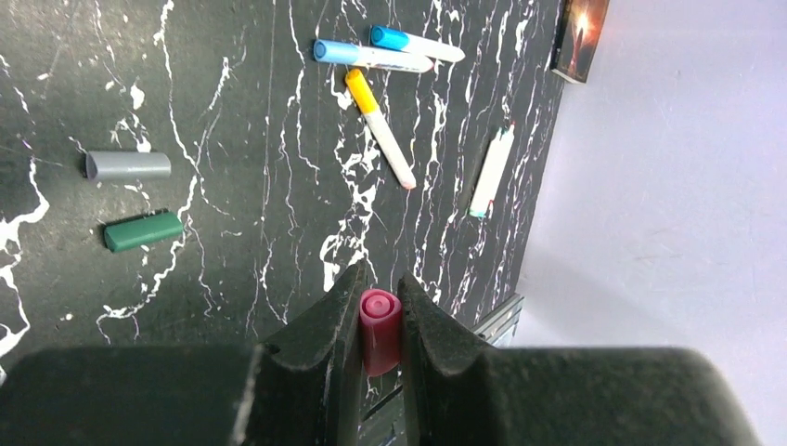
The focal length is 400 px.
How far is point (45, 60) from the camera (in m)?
0.146
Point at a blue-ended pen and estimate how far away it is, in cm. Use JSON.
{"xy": [386, 37], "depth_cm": 27.5}
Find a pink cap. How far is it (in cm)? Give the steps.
Position in the image: (380, 306)
Endpoints: (380, 290), (380, 374)
Apparent size = 374 - 290 = 84 px
Physical size ≈ 2.6 cm
Depth = focal length · physical size / apparent size = 400 · 2.6 / 84 = 12.4 cm
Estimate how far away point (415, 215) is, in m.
0.392
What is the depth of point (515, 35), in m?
0.462
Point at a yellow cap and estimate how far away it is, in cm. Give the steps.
Position in the image: (354, 79)
Endpoints: (351, 71), (371, 113)
Apparent size = √((371 - 351)² + (113 - 71)²) = 47 px
Physical size ≈ 3.2 cm
Depth = focal length · physical size / apparent size = 400 · 3.2 / 47 = 27.2 cm
